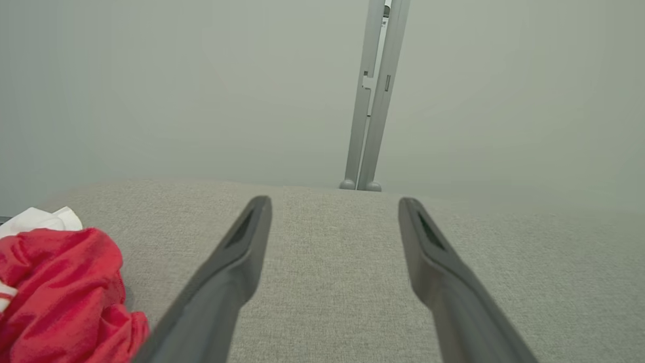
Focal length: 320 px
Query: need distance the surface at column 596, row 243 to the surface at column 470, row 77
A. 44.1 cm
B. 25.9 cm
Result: A
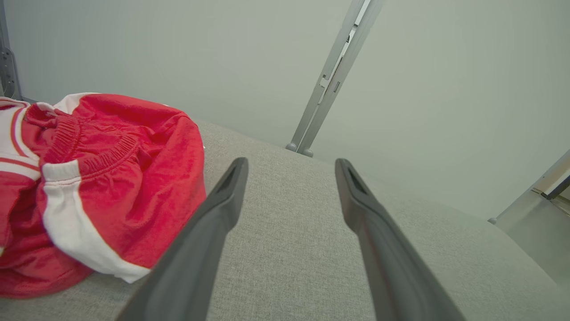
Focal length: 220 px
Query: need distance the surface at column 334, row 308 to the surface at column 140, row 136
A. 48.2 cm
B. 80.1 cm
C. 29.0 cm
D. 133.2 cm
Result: C
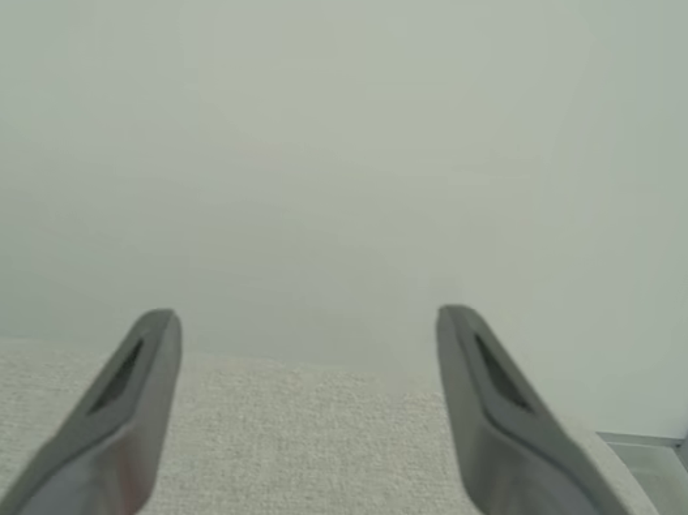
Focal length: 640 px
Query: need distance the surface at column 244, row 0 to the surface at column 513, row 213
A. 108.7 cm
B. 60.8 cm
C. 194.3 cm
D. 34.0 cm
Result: D
